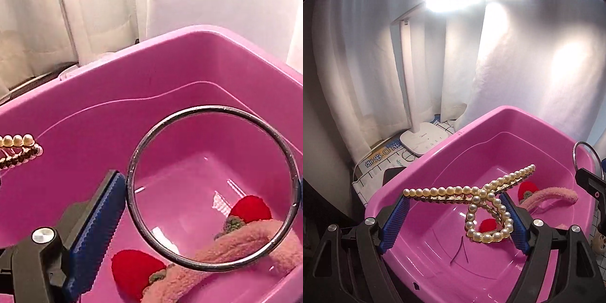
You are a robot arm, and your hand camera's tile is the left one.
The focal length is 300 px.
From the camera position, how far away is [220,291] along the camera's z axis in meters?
0.30

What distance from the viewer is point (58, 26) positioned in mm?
494

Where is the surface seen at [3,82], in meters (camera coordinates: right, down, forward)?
(-0.311, -0.128, 0.560)

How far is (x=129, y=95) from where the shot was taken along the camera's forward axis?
0.31 metres

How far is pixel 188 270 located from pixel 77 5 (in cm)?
43.2

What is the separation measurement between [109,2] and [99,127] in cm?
32.2

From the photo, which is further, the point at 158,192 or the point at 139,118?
the point at 158,192

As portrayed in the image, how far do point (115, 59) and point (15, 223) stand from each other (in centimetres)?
22.7

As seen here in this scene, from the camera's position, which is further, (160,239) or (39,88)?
(160,239)

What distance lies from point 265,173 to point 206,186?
0.296ft

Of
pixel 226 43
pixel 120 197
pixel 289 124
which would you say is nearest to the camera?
pixel 120 197

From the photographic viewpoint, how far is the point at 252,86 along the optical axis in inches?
10.94

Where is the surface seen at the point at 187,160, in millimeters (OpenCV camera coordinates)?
(49, 13, 414)

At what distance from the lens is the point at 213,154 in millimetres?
403

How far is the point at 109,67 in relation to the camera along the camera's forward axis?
280 mm

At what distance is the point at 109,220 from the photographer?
0.331 ft

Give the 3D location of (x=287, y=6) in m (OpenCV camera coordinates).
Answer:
(0.153, -0.165, 0.291)

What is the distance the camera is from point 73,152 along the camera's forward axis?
1.054ft

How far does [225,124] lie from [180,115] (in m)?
0.22

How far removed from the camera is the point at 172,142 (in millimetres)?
384

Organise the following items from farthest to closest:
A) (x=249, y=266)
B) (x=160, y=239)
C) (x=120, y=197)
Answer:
(x=160, y=239), (x=249, y=266), (x=120, y=197)

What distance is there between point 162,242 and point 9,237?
0.622ft
